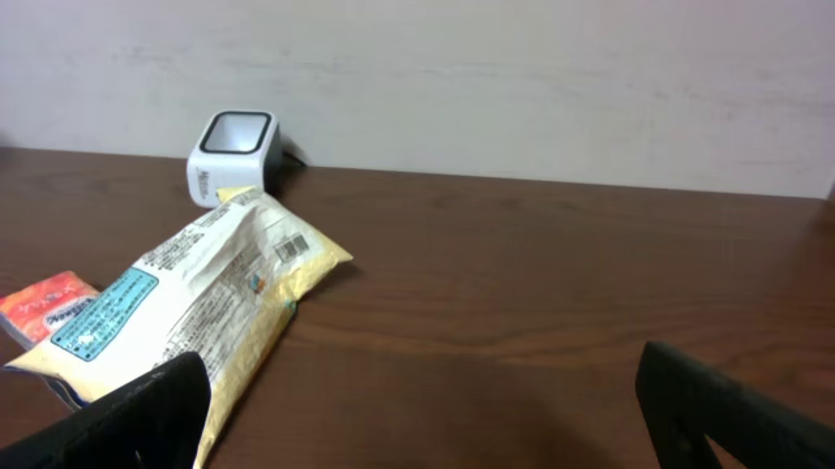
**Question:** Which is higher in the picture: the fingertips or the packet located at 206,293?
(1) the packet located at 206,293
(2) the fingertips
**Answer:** (1) the packet located at 206,293

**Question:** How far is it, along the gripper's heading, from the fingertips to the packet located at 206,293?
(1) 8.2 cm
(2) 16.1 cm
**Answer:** (2) 16.1 cm

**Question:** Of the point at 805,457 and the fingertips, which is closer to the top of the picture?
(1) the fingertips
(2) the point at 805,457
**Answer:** (1) the fingertips

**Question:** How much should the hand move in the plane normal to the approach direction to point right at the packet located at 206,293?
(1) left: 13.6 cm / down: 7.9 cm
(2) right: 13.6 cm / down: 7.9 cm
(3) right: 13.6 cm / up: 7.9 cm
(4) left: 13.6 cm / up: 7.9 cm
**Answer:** (1) left: 13.6 cm / down: 7.9 cm

